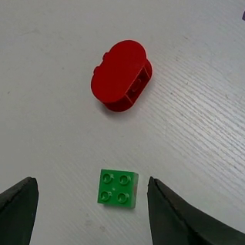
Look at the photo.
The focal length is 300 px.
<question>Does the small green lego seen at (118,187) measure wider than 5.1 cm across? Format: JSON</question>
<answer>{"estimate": false}</answer>
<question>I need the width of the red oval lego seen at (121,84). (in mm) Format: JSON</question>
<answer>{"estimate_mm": 49}</answer>
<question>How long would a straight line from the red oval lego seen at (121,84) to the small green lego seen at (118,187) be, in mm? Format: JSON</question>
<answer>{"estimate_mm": 93}</answer>
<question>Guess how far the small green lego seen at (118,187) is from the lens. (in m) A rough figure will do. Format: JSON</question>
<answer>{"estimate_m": 0.27}</answer>
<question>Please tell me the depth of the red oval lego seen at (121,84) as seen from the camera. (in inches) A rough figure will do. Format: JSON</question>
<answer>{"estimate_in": 11}</answer>
